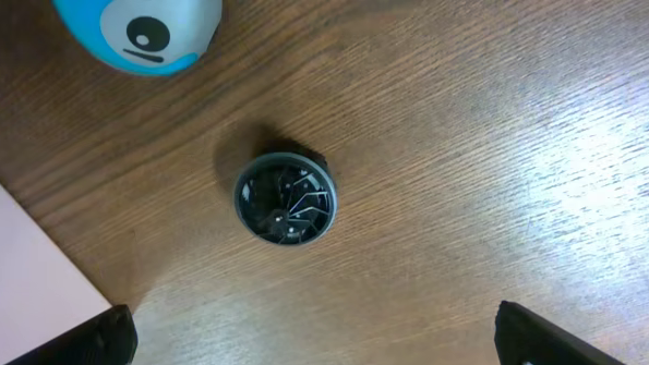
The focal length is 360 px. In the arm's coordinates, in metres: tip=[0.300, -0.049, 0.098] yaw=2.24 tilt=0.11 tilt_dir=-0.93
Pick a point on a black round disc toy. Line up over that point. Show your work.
Black round disc toy: pixel (285, 197)
Where the gripper would land: (325, 194)
Offset right in the picture ~ -0.020 m
Offset up in the picture ~ -0.002 m
Picture right, in the arm's axes = (cos(yaw), sin(yaw)) = (cos(2.24), sin(2.24)) = (-0.620, 0.784)
Picture up, in the arm's axes = (-sin(yaw), cos(yaw)) = (-0.784, -0.620)
Move = offset right * picture right + offset up * picture up = -0.020 * (-0.620, 0.784) + (-0.002) * (-0.784, -0.620) = (0.014, -0.014) m
Target = tip + move = (0.300, -0.049) + (0.014, -0.014) = (0.314, -0.063) m
Length of the move = sqrt(0.014**2 + (-0.014)**2) = 0.01980 m
Lined up before moving (within 0.02 m)? 0.01980 < 0.02, so yes
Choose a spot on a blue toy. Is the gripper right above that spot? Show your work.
Blue toy: pixel (147, 36)
Where the gripper would land: (325, 194)
Offset right in the picture ~ -0.062 m
Offset up in the picture ~ 0.070 m
Picture right, in the arm's axes = (cos(yaw), sin(yaw)) = (cos(2.24), sin(2.24)) = (-0.620, 0.784)
Picture up, in the arm's axes = (-sin(yaw), cos(yaw)) = (-0.784, -0.620)
Move = offset right * picture right + offset up * picture up = -0.062 * (-0.620, 0.784) + 0.070 * (-0.784, -0.620) = (-0.016, -0.092) m
Target = tip + move = (0.300, -0.049) + (-0.016, -0.092) = (0.284, -0.141) m
Length of the move = sqrt((-0.016)**2 + (-0.092)**2) = 0.093 m
Lined up (within 0.02 m)? 0.093 >= 0.02, so no
